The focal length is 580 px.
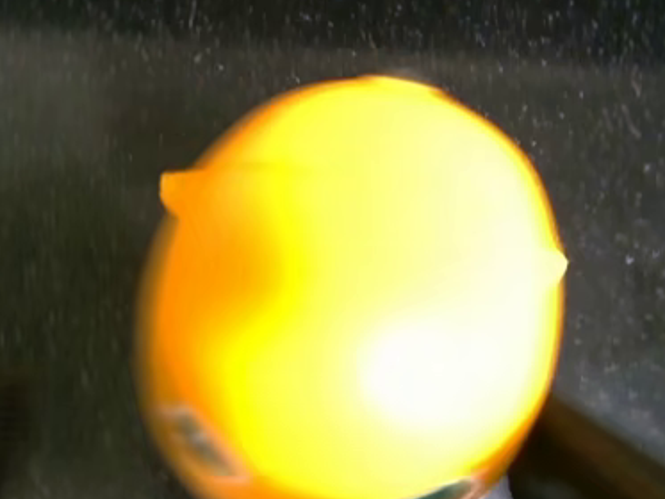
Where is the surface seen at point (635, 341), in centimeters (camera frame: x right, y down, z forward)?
(9.6, 2.9, 20.7)

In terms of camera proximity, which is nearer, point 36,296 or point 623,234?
point 36,296

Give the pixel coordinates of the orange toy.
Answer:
[359,291]

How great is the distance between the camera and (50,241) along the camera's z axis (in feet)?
0.65

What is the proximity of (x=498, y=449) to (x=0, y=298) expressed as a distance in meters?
0.18

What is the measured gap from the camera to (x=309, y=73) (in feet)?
0.73

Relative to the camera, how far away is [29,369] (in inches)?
7.39

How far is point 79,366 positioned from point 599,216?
187 mm

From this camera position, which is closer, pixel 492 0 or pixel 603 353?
pixel 603 353

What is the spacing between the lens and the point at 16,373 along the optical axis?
18.7cm

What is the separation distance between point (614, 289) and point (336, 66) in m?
0.12

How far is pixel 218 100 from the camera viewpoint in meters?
0.22

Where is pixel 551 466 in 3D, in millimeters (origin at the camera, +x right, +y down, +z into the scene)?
(27, 28, 80)

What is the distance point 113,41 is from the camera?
0.721ft

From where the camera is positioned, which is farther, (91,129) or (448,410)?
(91,129)

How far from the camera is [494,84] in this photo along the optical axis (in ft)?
0.74

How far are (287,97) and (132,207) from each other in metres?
0.07

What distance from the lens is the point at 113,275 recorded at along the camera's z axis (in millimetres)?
198
